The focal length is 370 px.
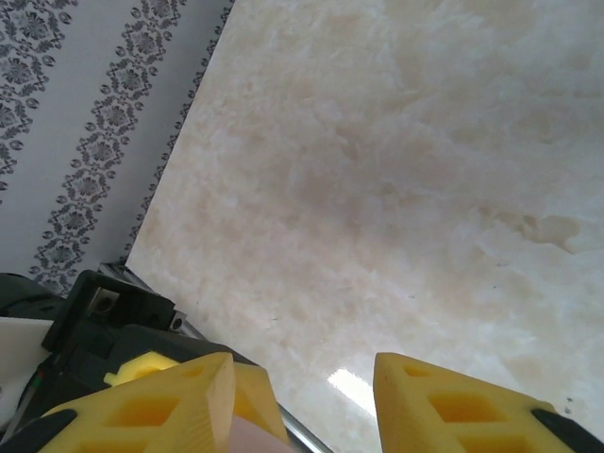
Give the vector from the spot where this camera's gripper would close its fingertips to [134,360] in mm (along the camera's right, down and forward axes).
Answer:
(-61, 12, 39)

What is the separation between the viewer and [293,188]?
45.2cm

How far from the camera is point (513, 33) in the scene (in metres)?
0.344

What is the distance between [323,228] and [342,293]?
75 millimetres

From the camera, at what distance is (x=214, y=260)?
1.651 feet

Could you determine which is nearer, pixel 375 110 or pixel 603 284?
pixel 603 284

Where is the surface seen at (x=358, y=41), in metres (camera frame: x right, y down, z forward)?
(0.066, -0.224, 0.438)

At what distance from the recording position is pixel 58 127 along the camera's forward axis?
1.728 feet

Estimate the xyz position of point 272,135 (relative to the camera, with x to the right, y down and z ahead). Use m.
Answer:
(-0.039, -0.124, 0.486)

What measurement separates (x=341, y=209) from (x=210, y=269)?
20.5cm

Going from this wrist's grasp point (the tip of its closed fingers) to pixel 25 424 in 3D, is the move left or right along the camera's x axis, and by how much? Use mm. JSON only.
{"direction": "left", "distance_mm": 102}

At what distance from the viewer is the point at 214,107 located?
0.559 meters

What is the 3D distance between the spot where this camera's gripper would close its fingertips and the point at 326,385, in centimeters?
32.0

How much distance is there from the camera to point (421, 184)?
1.207 ft

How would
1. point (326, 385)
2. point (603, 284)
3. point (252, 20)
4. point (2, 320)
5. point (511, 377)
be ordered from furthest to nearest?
point (252, 20)
point (326, 385)
point (511, 377)
point (603, 284)
point (2, 320)

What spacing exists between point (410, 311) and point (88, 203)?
52.7 cm

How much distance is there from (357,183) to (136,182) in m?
0.426

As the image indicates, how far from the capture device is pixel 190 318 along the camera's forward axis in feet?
1.669

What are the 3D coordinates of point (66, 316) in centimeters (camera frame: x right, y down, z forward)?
(-9.6, 3.5, 15.0)

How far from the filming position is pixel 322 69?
1.508 ft

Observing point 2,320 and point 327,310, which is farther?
point 327,310

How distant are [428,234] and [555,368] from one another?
0.479 ft

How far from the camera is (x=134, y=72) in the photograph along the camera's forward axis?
1.883 ft

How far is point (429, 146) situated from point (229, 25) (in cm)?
39.3

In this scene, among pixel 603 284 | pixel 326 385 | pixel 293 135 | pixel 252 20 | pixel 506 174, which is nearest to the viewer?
pixel 603 284

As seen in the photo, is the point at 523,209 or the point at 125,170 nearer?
the point at 523,209

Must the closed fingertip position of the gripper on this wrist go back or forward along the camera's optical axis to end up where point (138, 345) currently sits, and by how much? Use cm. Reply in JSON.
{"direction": "forward", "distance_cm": 4.0}
